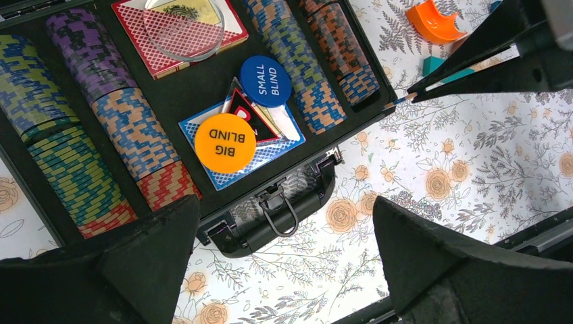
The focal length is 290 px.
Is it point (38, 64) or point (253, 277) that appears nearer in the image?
point (38, 64)

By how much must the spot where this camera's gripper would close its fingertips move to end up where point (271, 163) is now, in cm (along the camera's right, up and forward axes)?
(-1.3, 2.1, 11.3)

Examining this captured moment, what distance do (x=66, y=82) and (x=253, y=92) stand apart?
0.14m

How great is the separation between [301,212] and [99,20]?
244mm

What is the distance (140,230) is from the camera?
95mm

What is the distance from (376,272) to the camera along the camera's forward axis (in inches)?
13.79

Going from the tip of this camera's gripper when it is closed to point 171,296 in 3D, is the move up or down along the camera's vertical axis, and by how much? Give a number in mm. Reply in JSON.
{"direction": "down", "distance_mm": 34}

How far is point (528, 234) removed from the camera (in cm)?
42.9

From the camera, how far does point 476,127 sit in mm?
409

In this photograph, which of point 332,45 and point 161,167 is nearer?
point 161,167

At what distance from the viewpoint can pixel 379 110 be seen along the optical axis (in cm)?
30.4

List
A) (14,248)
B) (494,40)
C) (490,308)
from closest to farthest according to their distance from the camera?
(490,308), (494,40), (14,248)

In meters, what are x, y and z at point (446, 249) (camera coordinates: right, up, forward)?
(0.044, -0.023, 0.080)

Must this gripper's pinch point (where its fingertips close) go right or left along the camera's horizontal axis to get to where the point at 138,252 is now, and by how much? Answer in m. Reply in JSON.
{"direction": "left", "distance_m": 0.044}

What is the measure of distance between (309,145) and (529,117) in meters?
0.39

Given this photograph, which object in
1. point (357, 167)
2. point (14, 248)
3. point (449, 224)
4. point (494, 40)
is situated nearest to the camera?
point (494, 40)

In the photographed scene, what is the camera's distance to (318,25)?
0.913 feet

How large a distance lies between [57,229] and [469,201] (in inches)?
18.18

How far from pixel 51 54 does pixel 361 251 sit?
35.1 centimetres

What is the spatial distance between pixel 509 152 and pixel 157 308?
0.50m

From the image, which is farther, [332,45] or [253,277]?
[253,277]

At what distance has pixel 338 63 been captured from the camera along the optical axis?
0.925 feet

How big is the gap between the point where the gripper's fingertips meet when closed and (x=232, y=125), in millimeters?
108

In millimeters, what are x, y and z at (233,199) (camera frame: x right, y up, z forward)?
(-47, -30, 253)

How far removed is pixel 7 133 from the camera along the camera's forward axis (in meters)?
0.21

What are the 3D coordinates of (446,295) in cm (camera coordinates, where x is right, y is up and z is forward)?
(4.3, -3.6, 7.9)

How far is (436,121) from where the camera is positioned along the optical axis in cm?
38.9
